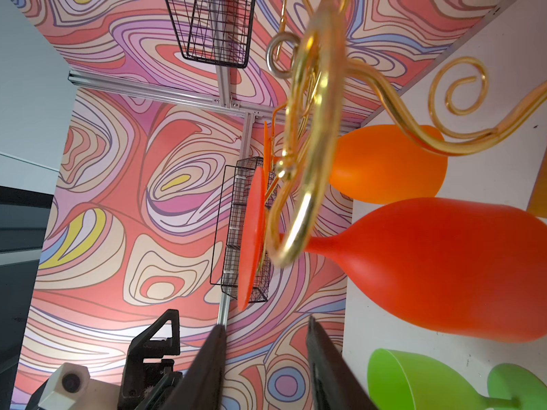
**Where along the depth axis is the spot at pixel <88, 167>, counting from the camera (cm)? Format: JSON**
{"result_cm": 70.0}

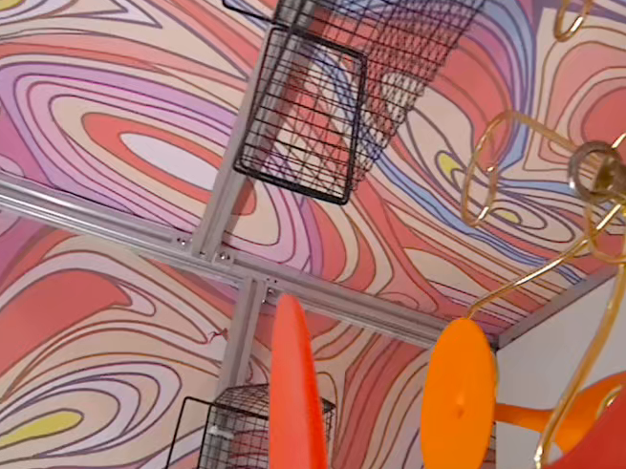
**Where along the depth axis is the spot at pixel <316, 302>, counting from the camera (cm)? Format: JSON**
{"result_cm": 93.6}

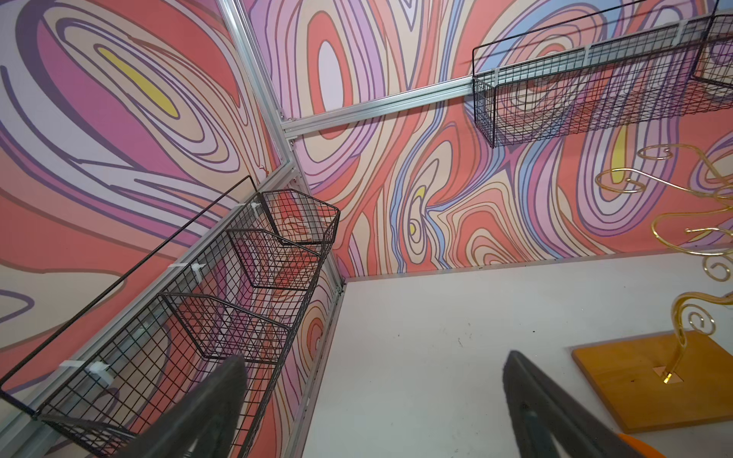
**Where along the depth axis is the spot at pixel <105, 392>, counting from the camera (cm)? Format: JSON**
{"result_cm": 23.7}

